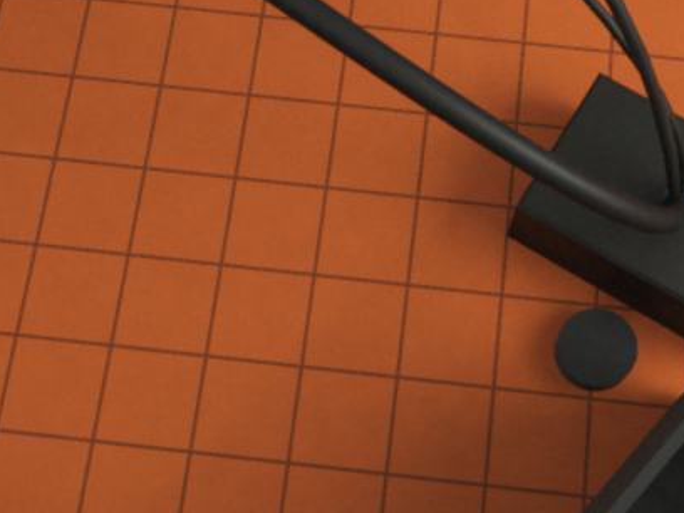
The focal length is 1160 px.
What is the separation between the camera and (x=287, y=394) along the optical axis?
0.569m

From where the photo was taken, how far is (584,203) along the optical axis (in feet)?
1.536

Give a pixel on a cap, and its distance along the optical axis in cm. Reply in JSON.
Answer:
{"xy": [595, 349], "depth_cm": 55.7}

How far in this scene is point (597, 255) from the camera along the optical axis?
54.0 cm

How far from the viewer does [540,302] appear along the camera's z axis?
579 mm

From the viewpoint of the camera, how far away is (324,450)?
56.0 centimetres

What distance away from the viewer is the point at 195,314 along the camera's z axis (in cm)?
58.4
